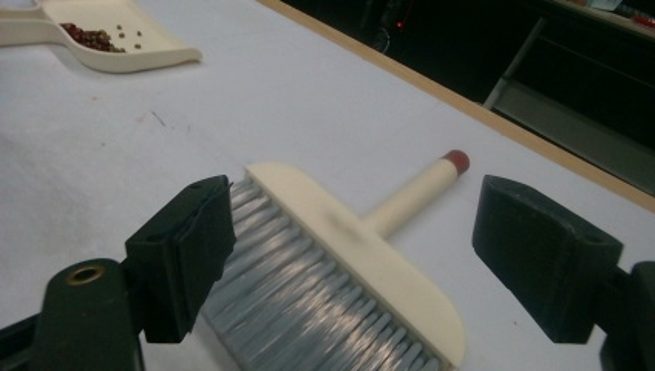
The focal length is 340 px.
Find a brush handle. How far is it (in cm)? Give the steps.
Position in the image: (403, 204)
Endpoints: (408, 181), (427, 203)
Span in pixels = sqrt((427 - 408)^2 + (203 - 181)^2) = 29 px
Real span: about 2.1 cm
Distance = focal length * real span / span in pixels = 340 * 2.1 / 29 = 24.6 cm
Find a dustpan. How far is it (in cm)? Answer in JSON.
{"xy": [30, 27], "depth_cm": 30.0}
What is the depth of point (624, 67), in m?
1.214
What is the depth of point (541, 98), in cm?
142.1
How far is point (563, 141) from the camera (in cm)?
144.6
